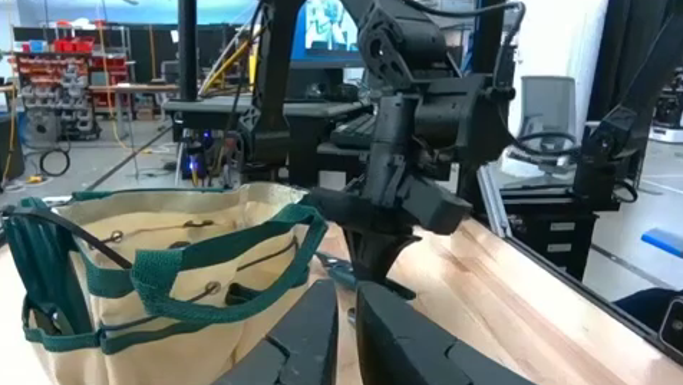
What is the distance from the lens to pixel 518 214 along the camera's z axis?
2.811 ft

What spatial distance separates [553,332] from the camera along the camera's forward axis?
1.442ft

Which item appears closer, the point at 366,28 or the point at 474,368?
the point at 474,368

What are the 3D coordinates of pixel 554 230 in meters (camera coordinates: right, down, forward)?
(0.390, 0.071, 0.883)

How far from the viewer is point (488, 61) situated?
71.5cm

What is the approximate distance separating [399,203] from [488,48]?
1.295ft

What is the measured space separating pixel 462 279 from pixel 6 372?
0.450 m

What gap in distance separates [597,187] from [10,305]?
0.899 m

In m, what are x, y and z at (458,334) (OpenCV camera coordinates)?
(0.107, 0.131, 0.431)

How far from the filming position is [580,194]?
2.861 feet

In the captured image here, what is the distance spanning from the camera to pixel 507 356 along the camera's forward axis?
40.4cm

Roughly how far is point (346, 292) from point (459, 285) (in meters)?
0.127

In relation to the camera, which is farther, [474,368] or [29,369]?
[29,369]

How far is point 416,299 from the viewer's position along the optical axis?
0.484 metres

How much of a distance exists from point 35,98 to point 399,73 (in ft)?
13.728

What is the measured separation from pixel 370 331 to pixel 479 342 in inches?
14.54

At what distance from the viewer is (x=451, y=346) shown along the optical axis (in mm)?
72

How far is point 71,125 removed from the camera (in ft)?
12.590

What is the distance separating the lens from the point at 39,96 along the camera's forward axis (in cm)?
366.5

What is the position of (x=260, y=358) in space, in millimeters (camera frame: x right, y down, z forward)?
(-12, 24, 66)
